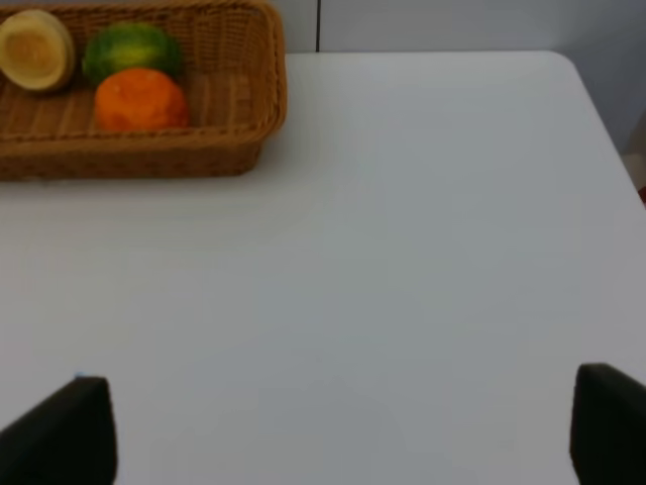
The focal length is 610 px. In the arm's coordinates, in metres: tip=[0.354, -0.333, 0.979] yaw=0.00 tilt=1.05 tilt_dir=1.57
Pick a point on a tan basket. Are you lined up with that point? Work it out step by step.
Tan basket: at (132, 161)
Spot straight below the gripper: below the image
Offset right in the image ≈ -0.157 m
Offset up in the image ≈ 0.312 m
Image right, in the arm's axes = (cos(yaw), sin(yaw)) = (cos(0.00), sin(0.00)) = (1.000, 0.000)
Image up, in the arm's axes = (-sin(yaw), cos(yaw)) = (0.000, 1.000)
Move = offset right × image right + offset up × image up = -0.157 × (1.000, 0.000) + 0.312 × (0.000, 1.000) = (-0.157, 0.312) m
Target = tip + move = (0.354, -0.333) + (-0.157, 0.312) = (0.197, -0.021) m
Distance to move = √((-0.157)² + 0.312²) = 0.349 m
Lined up (within 0.02 m)? 0.349 ≥ 0.02, so no
